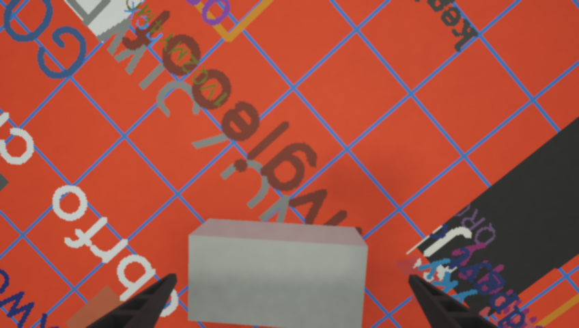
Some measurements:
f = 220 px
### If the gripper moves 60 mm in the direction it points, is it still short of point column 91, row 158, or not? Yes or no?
no

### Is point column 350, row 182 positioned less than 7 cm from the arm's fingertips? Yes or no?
yes

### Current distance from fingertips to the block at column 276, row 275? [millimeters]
7 mm.

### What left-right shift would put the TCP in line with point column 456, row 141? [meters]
Something like 0.081 m right.

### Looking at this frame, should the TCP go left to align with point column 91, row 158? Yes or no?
yes

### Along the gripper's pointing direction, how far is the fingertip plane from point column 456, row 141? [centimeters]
Still 3.1 cm.

